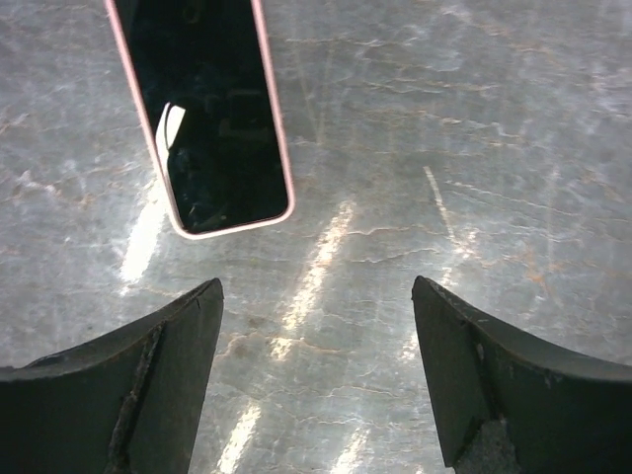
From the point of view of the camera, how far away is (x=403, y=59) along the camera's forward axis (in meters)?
0.236

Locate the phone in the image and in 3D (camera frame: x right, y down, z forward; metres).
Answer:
[207,108], at (-0.063, -0.073, 0.215)

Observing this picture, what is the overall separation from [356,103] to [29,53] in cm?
18.0

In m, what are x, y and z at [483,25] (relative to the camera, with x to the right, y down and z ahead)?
(0.101, -0.133, 0.239)

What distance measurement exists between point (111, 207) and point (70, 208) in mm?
23

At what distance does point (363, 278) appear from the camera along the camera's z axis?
0.278 metres

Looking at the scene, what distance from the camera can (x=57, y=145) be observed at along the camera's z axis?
0.712ft

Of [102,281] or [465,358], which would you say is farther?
[102,281]

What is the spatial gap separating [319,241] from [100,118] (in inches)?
5.89

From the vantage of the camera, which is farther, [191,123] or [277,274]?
[277,274]

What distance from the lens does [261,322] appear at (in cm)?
27.4

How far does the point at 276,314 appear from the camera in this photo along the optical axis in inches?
10.81

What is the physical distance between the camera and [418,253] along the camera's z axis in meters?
0.280

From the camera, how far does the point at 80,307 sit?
24.8 cm

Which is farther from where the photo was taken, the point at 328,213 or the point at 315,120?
the point at 328,213

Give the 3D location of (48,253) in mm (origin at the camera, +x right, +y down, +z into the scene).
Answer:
(-167, 9, 234)

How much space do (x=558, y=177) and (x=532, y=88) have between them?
69 mm

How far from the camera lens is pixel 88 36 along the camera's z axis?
0.204 m
